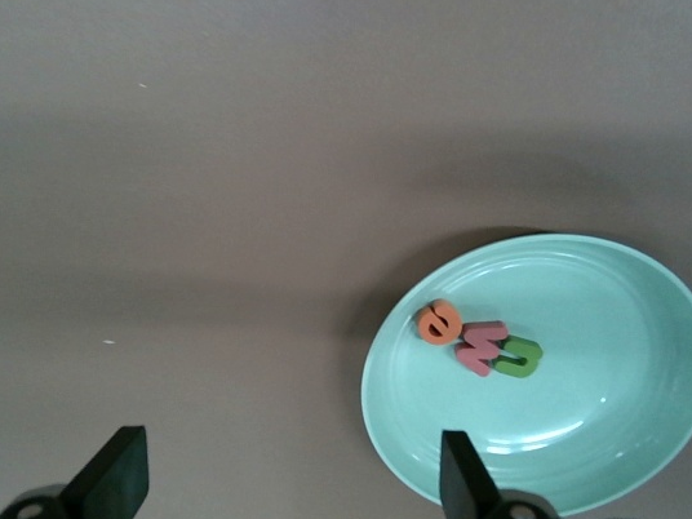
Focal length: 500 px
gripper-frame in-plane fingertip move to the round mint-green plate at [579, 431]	173 mm right and 70 mm down
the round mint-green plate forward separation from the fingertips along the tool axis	149 mm
